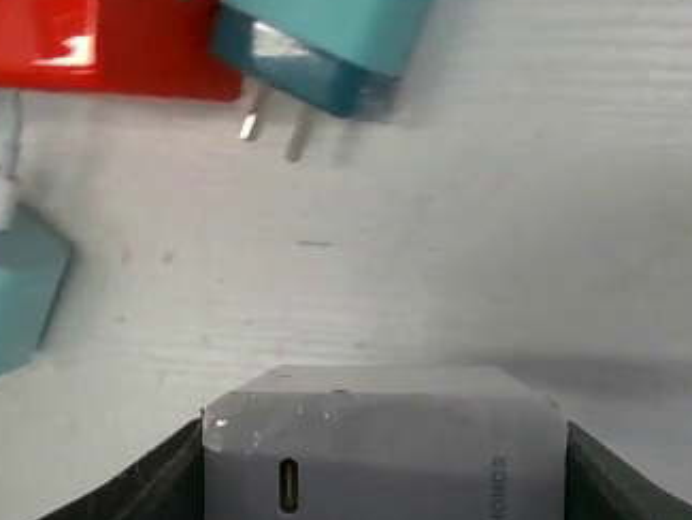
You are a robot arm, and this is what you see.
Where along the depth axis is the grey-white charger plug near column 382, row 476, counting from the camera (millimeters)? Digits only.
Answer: 122
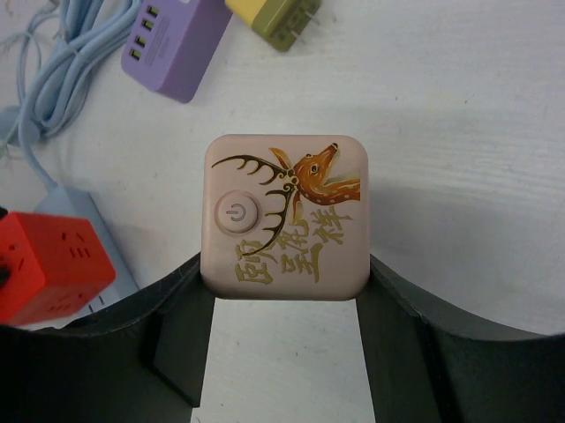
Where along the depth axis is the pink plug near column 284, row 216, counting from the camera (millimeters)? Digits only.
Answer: 113
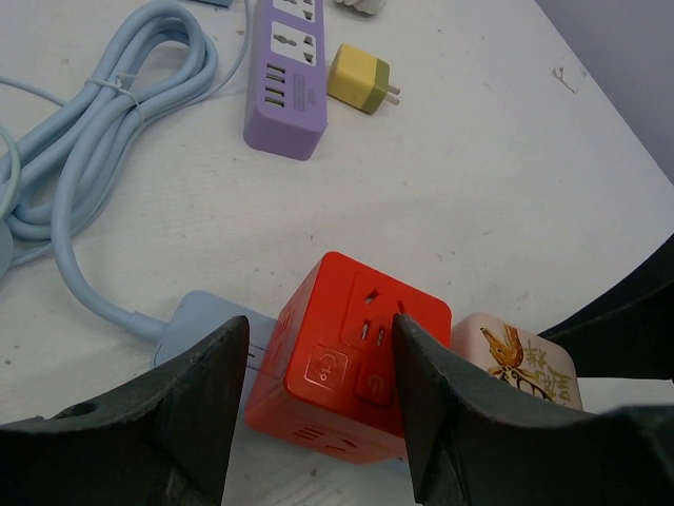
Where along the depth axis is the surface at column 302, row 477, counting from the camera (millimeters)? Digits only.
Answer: 198
